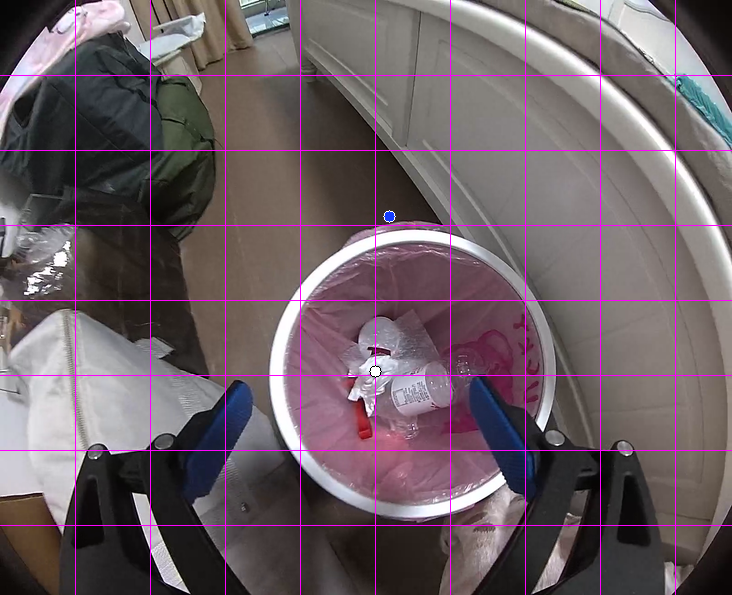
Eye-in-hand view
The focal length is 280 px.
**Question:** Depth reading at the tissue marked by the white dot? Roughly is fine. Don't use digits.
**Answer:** Thirty-nine centimetres.

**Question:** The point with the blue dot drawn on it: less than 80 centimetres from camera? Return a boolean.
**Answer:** True

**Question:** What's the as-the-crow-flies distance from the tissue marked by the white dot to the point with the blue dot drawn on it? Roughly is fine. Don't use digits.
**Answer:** Thirty-five centimetres.

